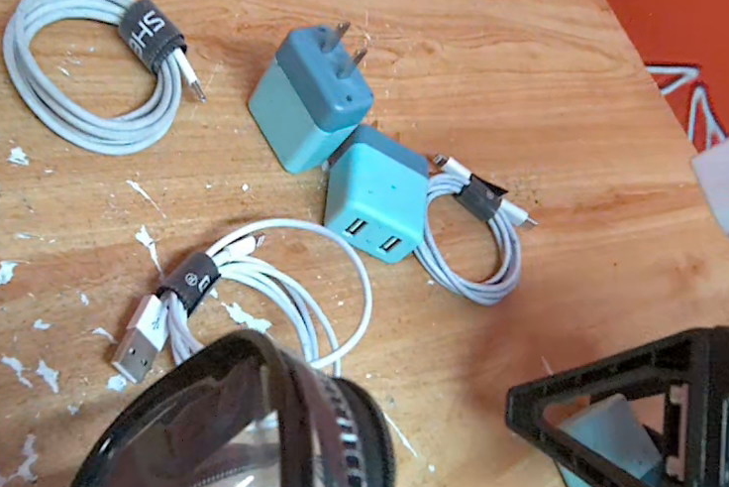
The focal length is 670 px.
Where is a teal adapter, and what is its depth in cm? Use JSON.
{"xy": [379, 173], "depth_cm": 29.2}
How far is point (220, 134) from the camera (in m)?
0.29
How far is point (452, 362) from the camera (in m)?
0.30
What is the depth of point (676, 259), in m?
0.44
